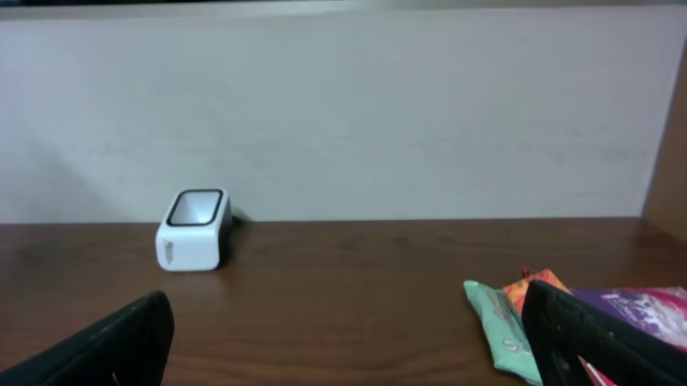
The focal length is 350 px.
In the approach direction, what's the distance between the fingertips and the pale green packet? Give it in cm. Leave out the unit.
16
How far sideways must you move the gripper to be aligned with the pale green packet? Give it in cm.
right: 16
In the wrist camera's image, what's the vertical gap between the pale green packet and the gripper's pointing direction? Give it in cm.
down: 20
